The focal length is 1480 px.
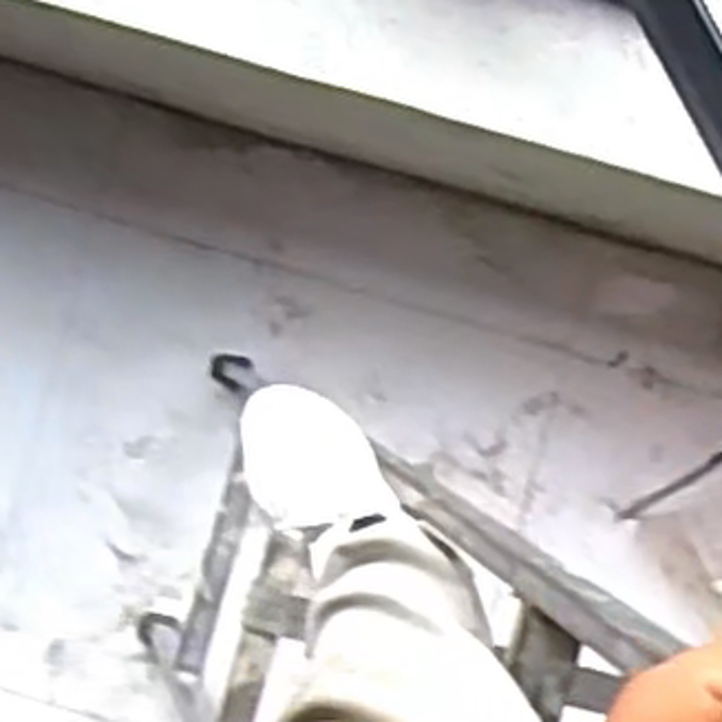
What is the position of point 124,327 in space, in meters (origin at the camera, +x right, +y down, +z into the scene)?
(-0.384, -0.053, 2.417)

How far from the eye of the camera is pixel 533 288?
2430mm

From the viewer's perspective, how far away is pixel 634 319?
2404mm

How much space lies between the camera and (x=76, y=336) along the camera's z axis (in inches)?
96.26

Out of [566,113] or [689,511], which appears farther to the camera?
[689,511]

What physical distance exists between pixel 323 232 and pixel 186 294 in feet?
0.82

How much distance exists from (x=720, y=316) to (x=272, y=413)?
131.1 centimetres

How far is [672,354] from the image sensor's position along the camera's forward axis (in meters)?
2.40

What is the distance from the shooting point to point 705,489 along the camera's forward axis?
2402 millimetres

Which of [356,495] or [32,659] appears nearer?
[356,495]

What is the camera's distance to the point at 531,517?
95.16 inches

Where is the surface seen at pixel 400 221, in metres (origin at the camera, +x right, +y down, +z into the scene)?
(0.066, -0.230, 2.473)

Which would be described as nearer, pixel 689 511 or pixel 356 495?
pixel 356 495

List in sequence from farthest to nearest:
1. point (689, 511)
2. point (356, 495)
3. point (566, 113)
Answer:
point (689, 511)
point (566, 113)
point (356, 495)

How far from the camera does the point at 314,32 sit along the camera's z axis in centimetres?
188.8

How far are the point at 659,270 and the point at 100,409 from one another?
3.067 feet

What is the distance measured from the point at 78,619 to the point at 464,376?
747 millimetres

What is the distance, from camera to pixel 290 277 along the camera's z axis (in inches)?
97.57

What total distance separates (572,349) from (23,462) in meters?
0.92

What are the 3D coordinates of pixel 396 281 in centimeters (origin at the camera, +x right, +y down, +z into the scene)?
(5.9, -13.2, 247.8)

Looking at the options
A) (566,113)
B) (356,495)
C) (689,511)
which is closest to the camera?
(356,495)

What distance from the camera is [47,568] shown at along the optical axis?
2.40 meters

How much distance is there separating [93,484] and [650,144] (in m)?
1.08
